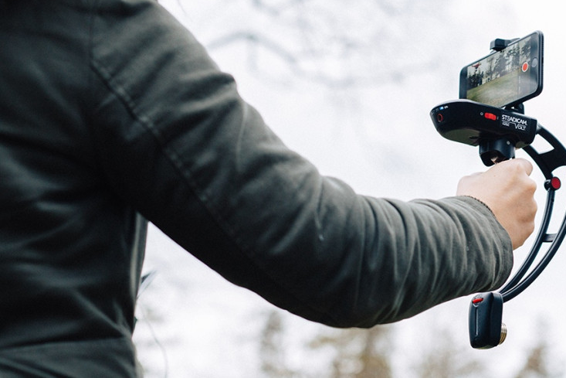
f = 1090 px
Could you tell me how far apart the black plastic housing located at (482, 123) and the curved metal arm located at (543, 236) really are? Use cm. 18.4 centimetres
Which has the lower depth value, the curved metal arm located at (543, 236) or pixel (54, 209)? Pixel (54, 209)
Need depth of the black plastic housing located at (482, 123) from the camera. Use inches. 54.7 inches
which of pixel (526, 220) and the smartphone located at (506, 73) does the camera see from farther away The smartphone located at (506, 73)
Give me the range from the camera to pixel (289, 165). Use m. 1.048 metres
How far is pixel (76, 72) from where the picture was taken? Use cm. 99.5 centimetres
